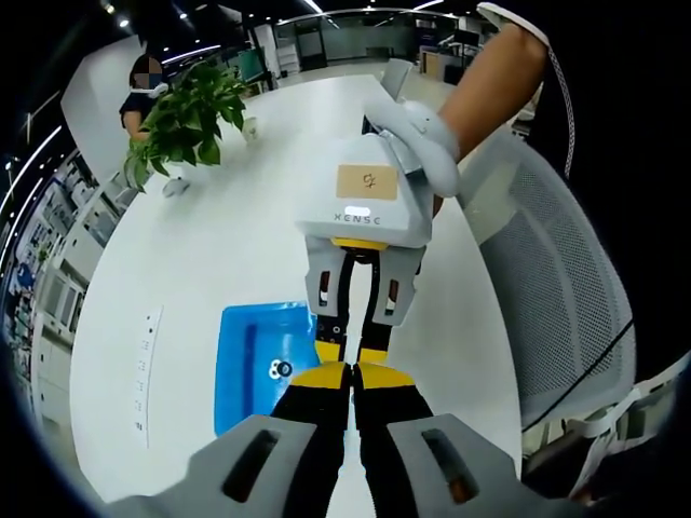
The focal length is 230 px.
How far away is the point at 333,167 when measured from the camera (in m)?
0.095

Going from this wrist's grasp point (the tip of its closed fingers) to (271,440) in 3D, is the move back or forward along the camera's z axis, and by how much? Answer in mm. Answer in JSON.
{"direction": "back", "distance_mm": 67}

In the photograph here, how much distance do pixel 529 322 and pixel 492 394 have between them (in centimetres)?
12.1

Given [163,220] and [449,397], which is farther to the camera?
[163,220]

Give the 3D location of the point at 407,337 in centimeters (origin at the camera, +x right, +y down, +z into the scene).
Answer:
(7.0, 9.4, 26.2)

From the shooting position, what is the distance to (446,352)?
0.243 m

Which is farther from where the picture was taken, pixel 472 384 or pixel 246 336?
pixel 246 336

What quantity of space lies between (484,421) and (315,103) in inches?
44.99

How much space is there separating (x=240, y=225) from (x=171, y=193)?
0.423m

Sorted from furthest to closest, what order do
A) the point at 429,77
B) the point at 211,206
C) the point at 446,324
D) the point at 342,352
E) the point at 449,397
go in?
the point at 429,77, the point at 211,206, the point at 446,324, the point at 449,397, the point at 342,352

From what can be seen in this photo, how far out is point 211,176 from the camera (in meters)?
0.564

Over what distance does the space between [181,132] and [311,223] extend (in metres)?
0.548

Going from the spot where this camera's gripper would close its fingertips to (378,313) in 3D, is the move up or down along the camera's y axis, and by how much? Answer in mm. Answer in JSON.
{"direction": "up", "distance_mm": 20}

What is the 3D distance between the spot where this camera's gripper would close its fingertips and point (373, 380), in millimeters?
30

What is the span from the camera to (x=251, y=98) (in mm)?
1225

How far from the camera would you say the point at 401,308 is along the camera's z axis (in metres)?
0.160

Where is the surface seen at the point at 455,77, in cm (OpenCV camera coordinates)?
(224.7, -391.2, 329.8)

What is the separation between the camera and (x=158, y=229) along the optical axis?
46.7 cm

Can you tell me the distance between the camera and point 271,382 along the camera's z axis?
0.242 meters

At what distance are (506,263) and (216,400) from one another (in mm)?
461

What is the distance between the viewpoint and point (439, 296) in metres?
0.286

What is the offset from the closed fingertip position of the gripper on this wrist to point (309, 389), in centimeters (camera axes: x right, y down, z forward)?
(-2.0, -0.8, -3.7)

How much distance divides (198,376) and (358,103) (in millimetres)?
989

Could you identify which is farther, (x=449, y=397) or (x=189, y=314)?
(x=189, y=314)

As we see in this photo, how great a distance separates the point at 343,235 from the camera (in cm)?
10.1

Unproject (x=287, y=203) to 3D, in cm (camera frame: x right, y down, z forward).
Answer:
(-12.2, -11.2, 42.8)

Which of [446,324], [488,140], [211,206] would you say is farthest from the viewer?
[211,206]
